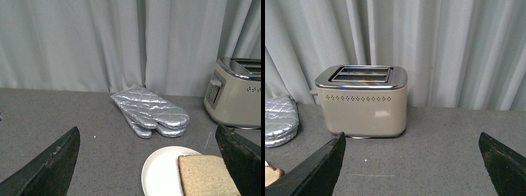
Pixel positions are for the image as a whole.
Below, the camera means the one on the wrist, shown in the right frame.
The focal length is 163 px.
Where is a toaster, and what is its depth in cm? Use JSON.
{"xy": [362, 101], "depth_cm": 42.1}
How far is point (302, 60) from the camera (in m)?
0.614
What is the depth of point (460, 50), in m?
0.534
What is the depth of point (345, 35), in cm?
55.9
